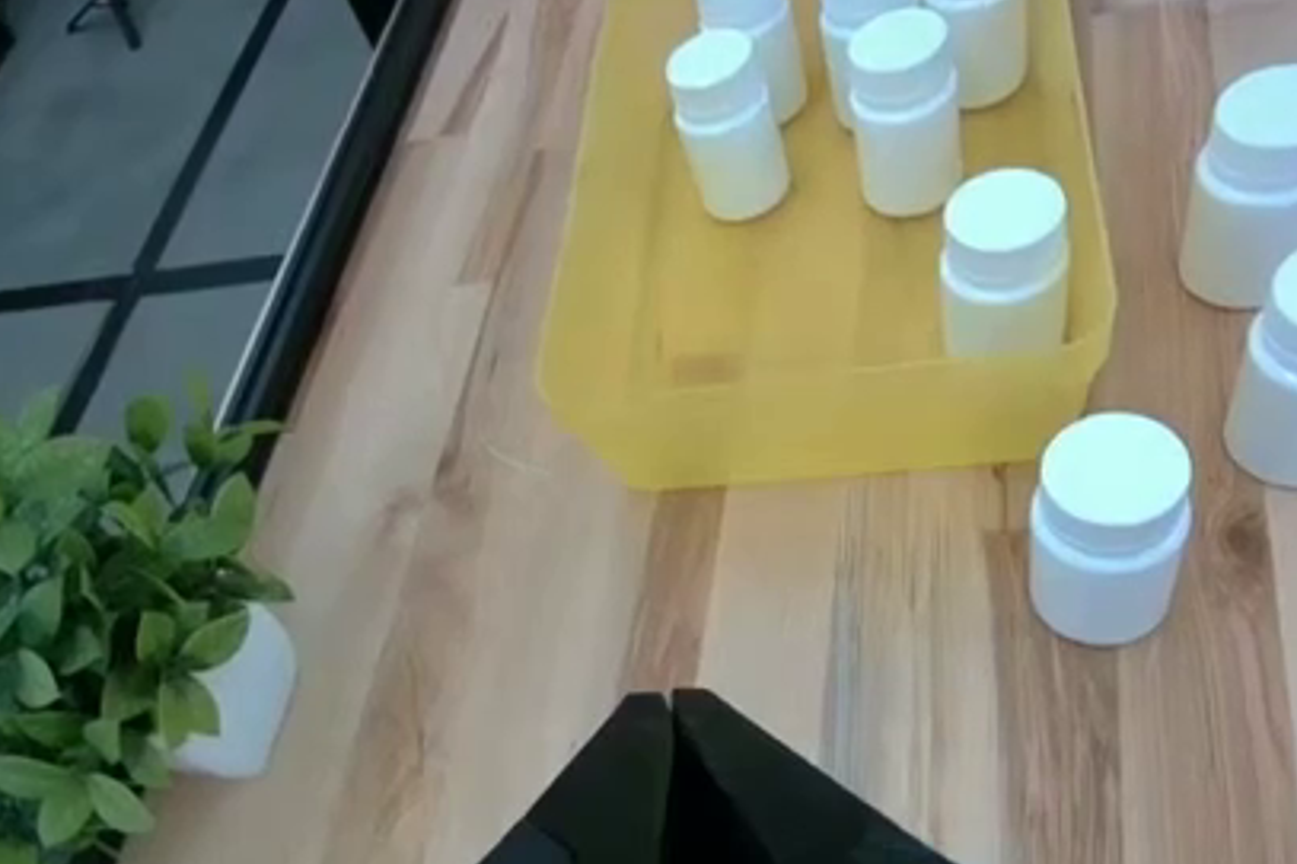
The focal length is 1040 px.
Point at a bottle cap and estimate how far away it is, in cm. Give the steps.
Pixel: (1289, 103)
Opposite edges: (1281, 68), (1281, 186)
Span in pixels = 186 − 68 = 118 px
Real span ≈ 3.6 cm
Depth = focal length × real span / span in pixels = 1040 × 3.6 / 118 = 31.7 cm
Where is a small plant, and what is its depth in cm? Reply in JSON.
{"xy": [78, 591], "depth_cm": 32.2}
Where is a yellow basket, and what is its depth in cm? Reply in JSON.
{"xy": [744, 345], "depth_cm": 42.4}
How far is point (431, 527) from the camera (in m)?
0.43
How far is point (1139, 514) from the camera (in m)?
0.26
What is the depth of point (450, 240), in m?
0.52
